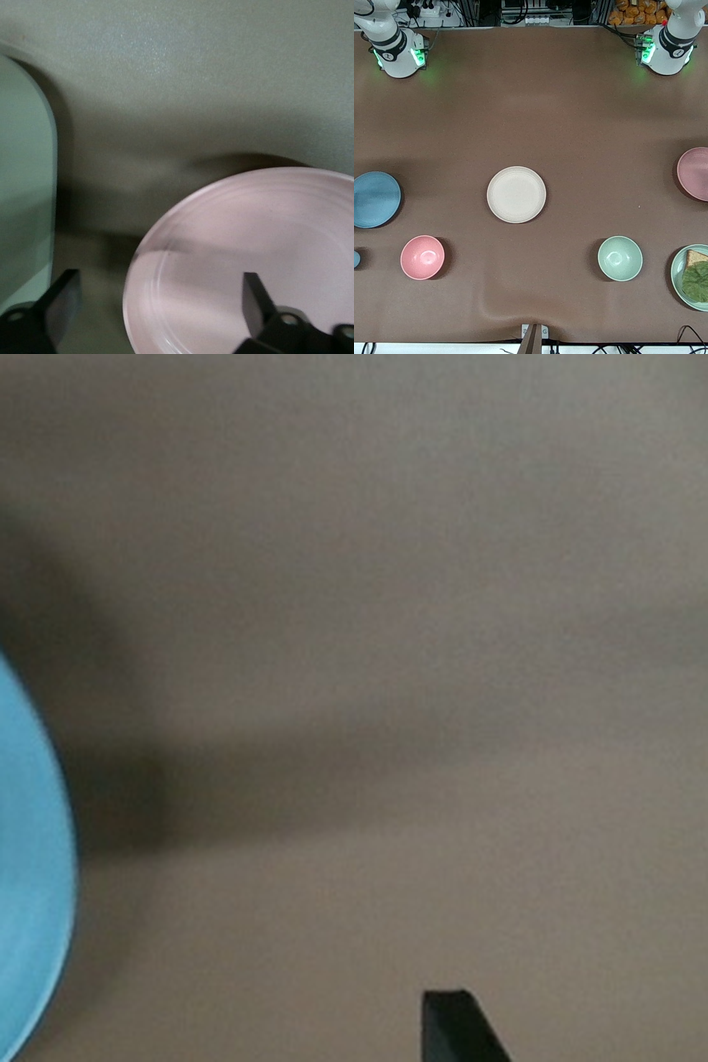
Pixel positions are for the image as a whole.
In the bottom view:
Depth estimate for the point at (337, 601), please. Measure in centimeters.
Maybe 23.9 cm.
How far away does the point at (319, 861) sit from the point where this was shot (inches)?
About 10.5 in from the camera.
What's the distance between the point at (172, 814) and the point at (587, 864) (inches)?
The distance is about 4.4 in.
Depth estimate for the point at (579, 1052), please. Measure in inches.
Looks like 12.0 in.
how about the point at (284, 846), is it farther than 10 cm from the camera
Yes.
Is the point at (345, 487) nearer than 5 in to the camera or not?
No.
